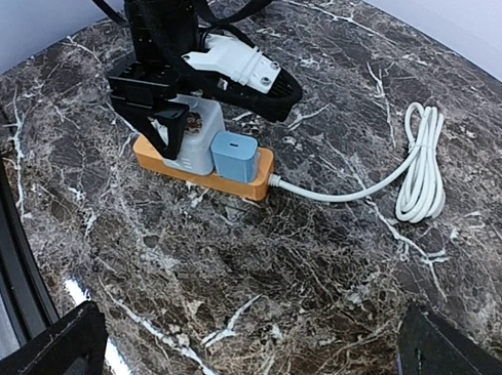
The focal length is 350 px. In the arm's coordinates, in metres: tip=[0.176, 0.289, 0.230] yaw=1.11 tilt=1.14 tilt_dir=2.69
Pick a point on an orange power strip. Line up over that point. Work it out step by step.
Orange power strip: pixel (208, 181)
Spot straight below the gripper: (259, 372)
Offset right in the image ≈ -0.054 m
Offset up in the image ≈ 0.193 m
Image right, in the arm's axes = (cos(yaw), sin(yaw)) = (cos(1.11), sin(1.11)) = (0.445, 0.896)
Image up, in the arm's axes = (-sin(yaw), cos(yaw)) = (-0.896, 0.445)
Move = offset right · image right + offset up · image up = -0.054 · (0.445, 0.896) + 0.193 · (-0.896, 0.445) = (-0.197, 0.038) m
Goal = tip + move = (0.176, 0.289) + (-0.197, 0.038) = (-0.021, 0.327) m
Length of the move = √((-0.197)² + 0.038²) = 0.201 m
Already lined up (within 0.02 m)? 0.201 ≥ 0.02, so no
